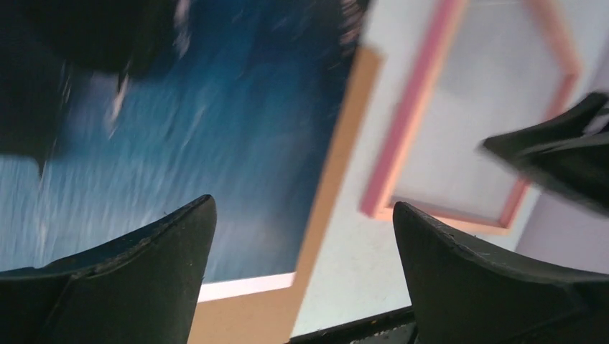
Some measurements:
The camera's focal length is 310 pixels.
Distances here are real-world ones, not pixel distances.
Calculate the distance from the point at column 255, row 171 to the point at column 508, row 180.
approx 20.8 inches

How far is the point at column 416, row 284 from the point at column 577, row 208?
It comes to 31.5 inches.

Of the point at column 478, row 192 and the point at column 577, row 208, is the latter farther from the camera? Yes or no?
Yes.

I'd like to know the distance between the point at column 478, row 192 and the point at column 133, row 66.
Roughly 20.3 inches in a straight line.

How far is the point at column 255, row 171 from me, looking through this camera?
The camera is 9.5 inches from the point at column 255, row 171.

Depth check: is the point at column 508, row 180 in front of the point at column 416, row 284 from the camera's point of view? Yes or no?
No.

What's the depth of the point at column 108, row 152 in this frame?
7.1 inches, roughly.

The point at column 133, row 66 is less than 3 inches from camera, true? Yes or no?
No.

